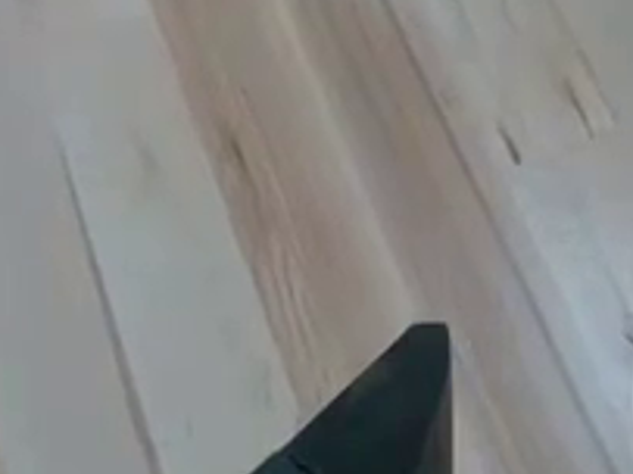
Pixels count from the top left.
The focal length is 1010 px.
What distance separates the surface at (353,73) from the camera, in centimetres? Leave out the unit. 34.5
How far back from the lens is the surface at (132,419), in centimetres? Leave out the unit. 31.7
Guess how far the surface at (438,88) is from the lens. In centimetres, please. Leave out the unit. 33.9
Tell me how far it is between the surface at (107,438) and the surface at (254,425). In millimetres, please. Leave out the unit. 44
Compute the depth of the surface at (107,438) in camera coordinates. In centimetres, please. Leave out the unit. 31.5
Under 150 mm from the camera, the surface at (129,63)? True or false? false
